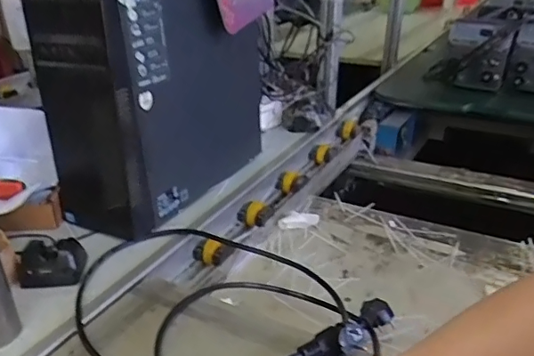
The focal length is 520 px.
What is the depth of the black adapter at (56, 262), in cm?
75.3
